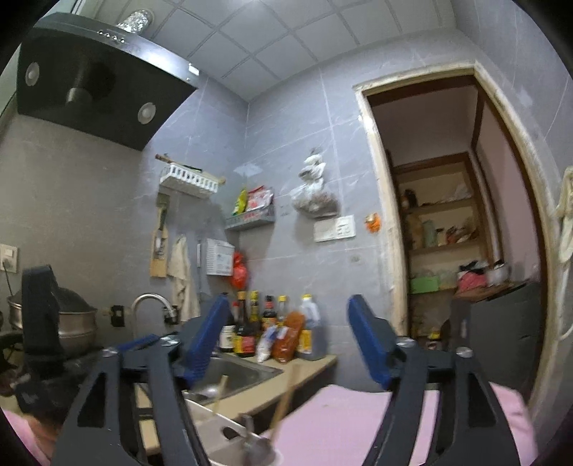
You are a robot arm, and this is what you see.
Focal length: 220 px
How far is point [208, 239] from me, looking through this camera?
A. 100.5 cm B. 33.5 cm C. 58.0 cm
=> A.
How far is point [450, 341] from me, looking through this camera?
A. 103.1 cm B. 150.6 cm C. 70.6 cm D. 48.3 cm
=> A.
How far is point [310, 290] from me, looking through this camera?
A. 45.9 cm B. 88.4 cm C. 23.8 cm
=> B.
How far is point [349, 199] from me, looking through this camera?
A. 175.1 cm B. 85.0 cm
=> B.
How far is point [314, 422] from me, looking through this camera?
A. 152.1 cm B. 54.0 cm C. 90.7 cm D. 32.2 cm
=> D.
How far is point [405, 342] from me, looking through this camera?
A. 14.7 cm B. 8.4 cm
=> B.
